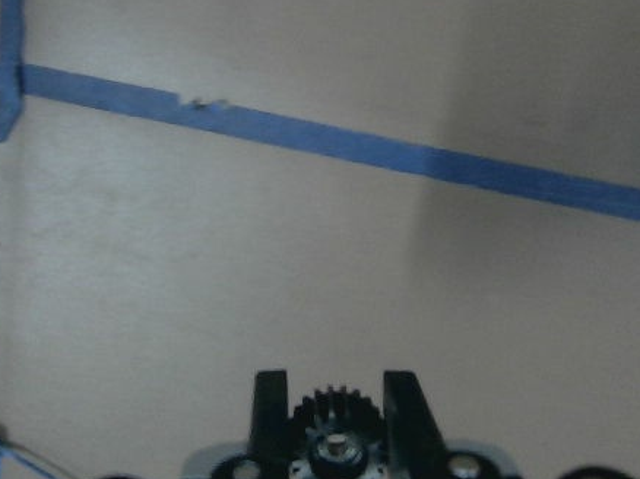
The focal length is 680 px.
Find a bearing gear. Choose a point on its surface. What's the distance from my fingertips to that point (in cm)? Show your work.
Where the fingertips would meet: at (334, 414), depth ≈ 16.0 cm
Bearing gear: at (338, 425), depth ≈ 13.5 cm
Ahead = object depth − fingertip depth = 13.5 − 16.0 = -2.5 cm
Right of the fingertips ≈ -0.1 cm
Down from the fingertips ≈ -0.7 cm
Distance = √(ahead² + right² + down²) = √((-2.5)² + (-0.1)² + (-0.7)²) = 2.6 cm
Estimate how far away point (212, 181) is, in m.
0.218
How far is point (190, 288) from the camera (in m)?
0.230
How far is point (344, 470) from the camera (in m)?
0.129
